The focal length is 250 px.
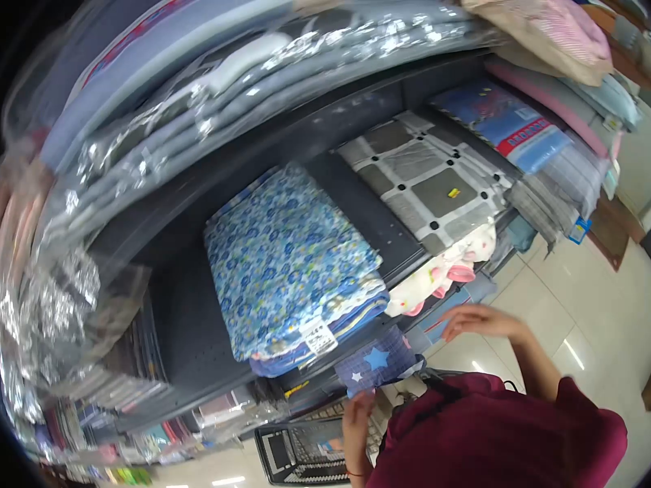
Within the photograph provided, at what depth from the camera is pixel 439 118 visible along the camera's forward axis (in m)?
0.512

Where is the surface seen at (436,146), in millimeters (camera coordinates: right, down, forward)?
(238, -212, 470)

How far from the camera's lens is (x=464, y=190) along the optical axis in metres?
0.401

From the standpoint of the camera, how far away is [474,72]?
52.8 centimetres

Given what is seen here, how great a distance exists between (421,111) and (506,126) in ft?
0.732

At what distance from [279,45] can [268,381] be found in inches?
29.12

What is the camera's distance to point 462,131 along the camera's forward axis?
48.0cm

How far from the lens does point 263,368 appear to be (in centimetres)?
33.2

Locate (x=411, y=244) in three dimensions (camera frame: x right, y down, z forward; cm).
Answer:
(14.4, 0.1, 40.1)

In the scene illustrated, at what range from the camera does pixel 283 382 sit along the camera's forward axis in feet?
2.098

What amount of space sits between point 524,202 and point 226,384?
970 millimetres

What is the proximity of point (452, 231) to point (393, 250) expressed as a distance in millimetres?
108

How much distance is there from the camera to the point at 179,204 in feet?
0.405

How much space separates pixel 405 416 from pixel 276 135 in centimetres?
60.1

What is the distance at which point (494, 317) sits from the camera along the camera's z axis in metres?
0.325

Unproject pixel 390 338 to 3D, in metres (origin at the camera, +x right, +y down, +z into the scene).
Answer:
(0.219, 0.326, 0.793)

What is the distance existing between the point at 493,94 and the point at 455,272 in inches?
21.11

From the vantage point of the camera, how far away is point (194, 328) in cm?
45.9
